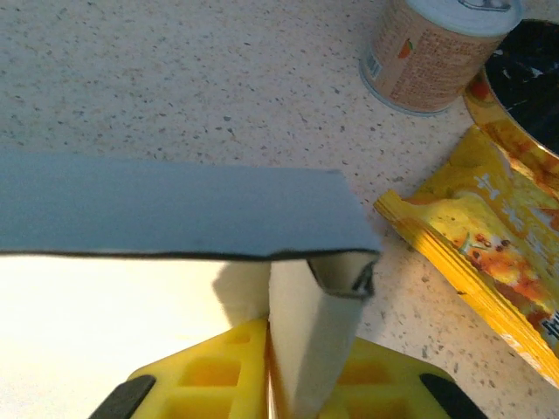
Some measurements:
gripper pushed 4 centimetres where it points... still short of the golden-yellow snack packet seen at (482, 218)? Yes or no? yes
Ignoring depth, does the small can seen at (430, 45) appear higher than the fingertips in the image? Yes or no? yes
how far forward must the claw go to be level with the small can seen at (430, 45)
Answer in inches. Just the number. 5.6
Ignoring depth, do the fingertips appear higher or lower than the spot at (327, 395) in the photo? higher
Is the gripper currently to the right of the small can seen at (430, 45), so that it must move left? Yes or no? no
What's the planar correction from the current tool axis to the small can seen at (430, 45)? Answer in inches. 3.2 right, 2.8 up
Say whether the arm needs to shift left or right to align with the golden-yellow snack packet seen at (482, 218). right
